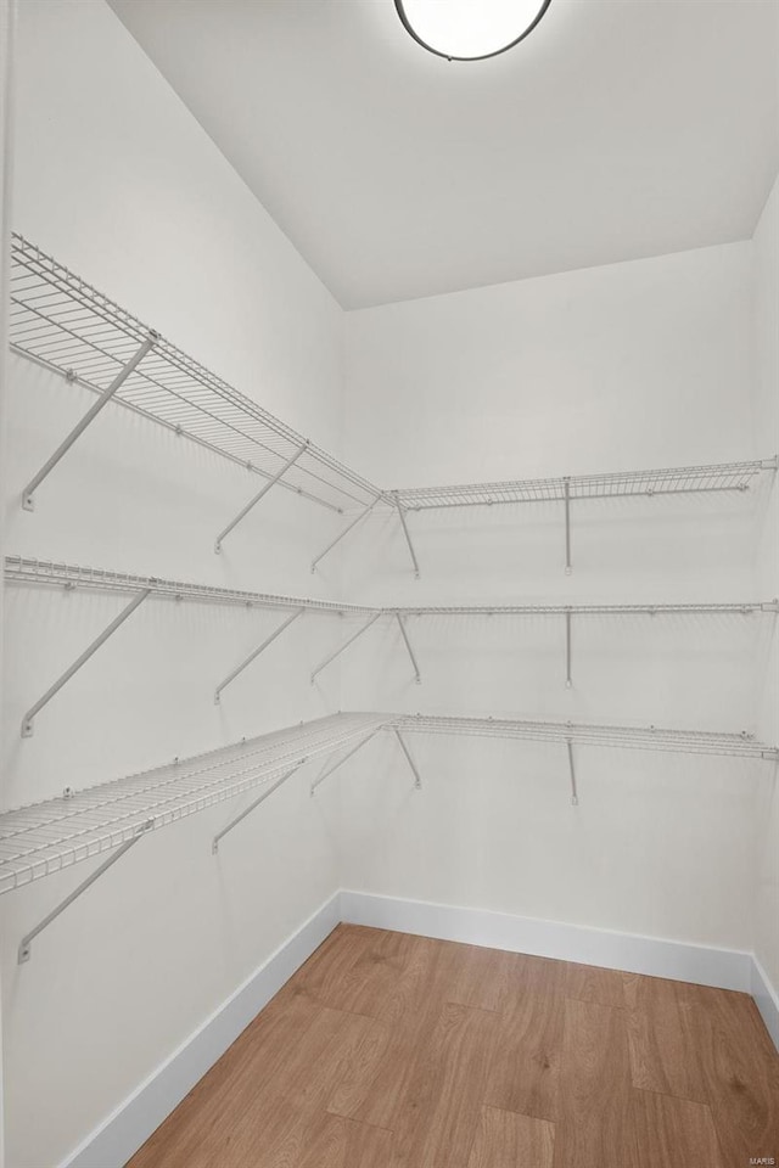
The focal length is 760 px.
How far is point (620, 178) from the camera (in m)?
1.980
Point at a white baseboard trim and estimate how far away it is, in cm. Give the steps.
Location: (553, 939)
Endpoints: (341, 903), (750, 972)
Size in pixels = √((750 - 341)² + (972 - 903)²) = 415 px
True size ≈ 125.4 cm
Distance = focal length × true size / size in pixels = 760 × 125.4 / 415 = 229.6 cm
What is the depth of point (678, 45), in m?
1.588
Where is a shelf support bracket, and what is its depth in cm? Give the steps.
Location: (85, 421)
Endpoints: (22, 506), (156, 333)
Size in pixels = √((156 - 22)² + (506 - 333)²) = 219 px
True size ≈ 36.7 cm
Distance = focal length × true size / size in pixels = 760 × 36.7 / 219 = 127.4 cm
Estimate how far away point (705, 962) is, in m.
2.152
